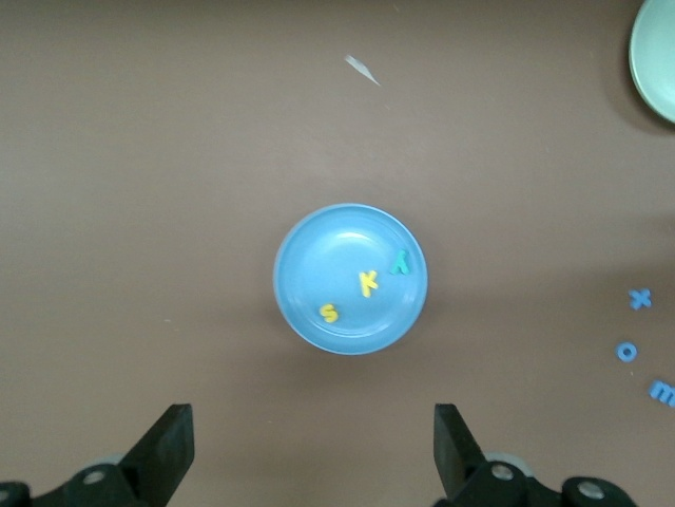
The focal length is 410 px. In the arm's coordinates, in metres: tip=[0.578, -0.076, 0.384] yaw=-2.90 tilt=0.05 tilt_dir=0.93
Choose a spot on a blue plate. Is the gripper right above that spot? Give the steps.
Blue plate: pixel (350, 266)
Going straight down, the gripper lands at: (344, 270)
Offset right in the image ≈ 0.008 m
Offset up in the image ≈ 0.004 m
Image right, in the arm's axes = (cos(yaw), sin(yaw)) = (cos(-2.90), sin(-2.90)) = (-0.971, -0.239)
Image up, in the arm's axes = (-sin(yaw), cos(yaw)) = (0.239, -0.971)
Move = offset right · image right + offset up · image up = 0.008 · (-0.971, -0.239) + 0.004 · (0.239, -0.971) = (-0.007, -0.006) m
Goal = tip + move = (0.578, -0.076) + (-0.007, -0.006) = (0.571, -0.082) m
Length of the move = √((-0.007)² + (-0.006)²) = 0.009 m
Lined up (within 0.02 m)? 0.009 < 0.02, so yes
